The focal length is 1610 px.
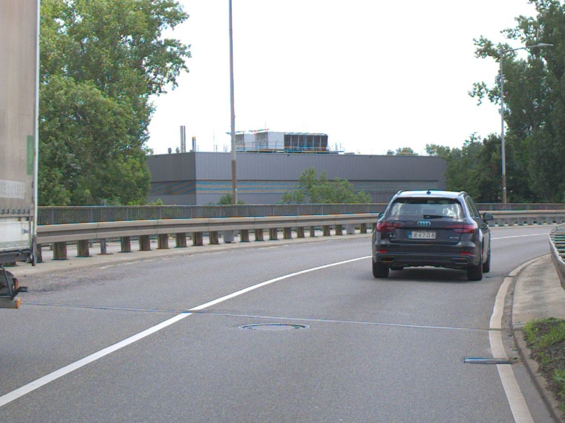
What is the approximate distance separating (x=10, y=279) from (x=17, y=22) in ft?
7.08

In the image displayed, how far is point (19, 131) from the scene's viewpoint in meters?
13.0

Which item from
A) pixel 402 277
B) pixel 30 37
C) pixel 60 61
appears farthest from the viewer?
pixel 402 277

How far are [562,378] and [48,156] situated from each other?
4.85m

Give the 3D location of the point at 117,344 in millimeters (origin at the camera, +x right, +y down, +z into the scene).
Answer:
(-1616, 1295, 15787)

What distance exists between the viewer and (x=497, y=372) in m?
13.6

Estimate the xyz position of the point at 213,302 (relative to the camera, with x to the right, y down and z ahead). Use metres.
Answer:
(-0.89, 1.17, 20.89)

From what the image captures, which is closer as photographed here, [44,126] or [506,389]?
[506,389]

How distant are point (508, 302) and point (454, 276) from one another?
575cm

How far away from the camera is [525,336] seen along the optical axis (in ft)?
53.9

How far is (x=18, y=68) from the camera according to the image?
1300cm

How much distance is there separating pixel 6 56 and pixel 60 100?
1979mm

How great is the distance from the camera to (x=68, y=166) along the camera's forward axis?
1481 cm

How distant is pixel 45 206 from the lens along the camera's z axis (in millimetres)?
13939

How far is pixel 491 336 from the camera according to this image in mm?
16578

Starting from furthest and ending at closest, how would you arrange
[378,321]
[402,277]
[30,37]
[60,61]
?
[402,277] > [378,321] > [60,61] > [30,37]

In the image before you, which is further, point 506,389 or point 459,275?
point 459,275

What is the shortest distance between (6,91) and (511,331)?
22.2 feet

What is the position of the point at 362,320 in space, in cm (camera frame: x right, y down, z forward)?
(93, 125, 1854)

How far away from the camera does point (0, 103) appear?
490 inches

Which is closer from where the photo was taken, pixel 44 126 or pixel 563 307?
pixel 44 126

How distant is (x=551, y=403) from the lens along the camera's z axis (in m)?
11.7

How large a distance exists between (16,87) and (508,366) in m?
4.87
